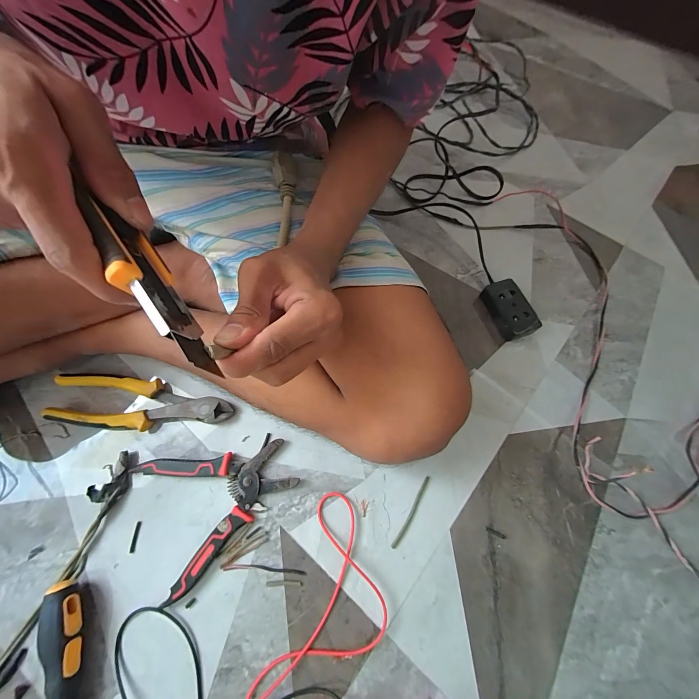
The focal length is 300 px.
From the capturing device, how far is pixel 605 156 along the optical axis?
52.3 cm

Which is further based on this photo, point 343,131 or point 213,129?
point 343,131

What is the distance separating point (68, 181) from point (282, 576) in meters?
0.343

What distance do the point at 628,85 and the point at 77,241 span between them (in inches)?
36.72

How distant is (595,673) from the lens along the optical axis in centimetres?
27.2

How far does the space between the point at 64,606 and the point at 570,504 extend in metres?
0.493

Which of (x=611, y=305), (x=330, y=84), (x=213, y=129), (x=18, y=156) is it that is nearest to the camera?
(x=18, y=156)

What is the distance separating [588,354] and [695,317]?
0.639 ft

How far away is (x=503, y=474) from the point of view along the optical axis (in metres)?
0.332

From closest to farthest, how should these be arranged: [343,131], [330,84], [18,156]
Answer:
[18,156]
[330,84]
[343,131]

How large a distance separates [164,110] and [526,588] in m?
0.539

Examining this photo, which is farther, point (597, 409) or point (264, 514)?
point (597, 409)

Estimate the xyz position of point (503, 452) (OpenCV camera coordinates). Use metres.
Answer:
(0.176, 0.117, 0.341)

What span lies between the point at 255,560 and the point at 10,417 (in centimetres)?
32.5

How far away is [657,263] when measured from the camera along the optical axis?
447 mm

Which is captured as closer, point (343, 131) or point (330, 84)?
point (330, 84)

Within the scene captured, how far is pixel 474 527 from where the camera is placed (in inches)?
12.31

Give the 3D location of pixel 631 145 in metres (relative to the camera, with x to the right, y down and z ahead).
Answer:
(0.504, -0.365, 0.533)

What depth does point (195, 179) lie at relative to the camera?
0.294 meters

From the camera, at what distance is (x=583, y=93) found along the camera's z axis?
0.600 metres

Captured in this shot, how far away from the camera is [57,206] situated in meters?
0.131

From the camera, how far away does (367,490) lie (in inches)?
12.75

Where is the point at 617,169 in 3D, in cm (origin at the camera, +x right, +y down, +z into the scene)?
(46.2, -31.1, 51.5)
